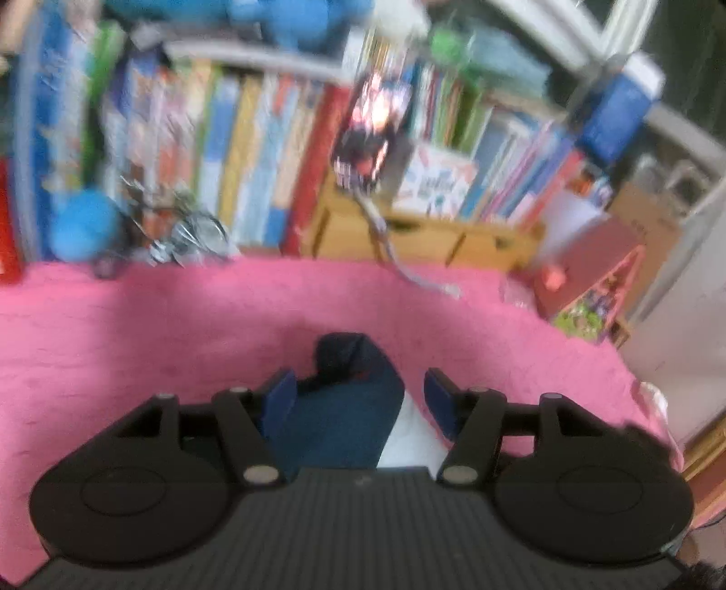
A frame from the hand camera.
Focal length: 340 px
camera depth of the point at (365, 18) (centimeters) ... 31.0
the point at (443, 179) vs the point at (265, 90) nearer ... point at (265, 90)
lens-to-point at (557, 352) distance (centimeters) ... 47.2
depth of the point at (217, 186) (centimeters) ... 36.0
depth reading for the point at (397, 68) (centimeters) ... 36.5
